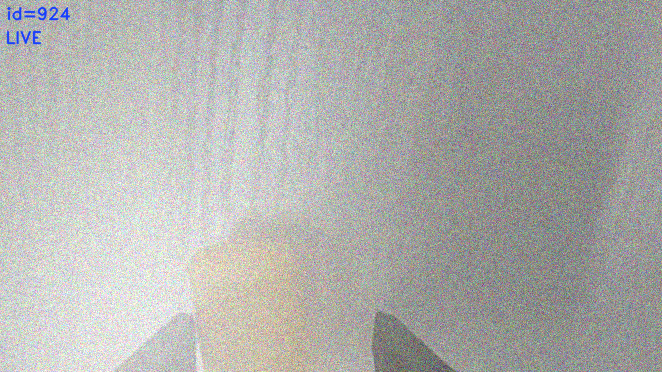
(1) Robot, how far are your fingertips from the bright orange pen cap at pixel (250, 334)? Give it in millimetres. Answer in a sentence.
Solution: The bright orange pen cap at pixel (250, 334) sits 8 mm from the gripper's fingertips.
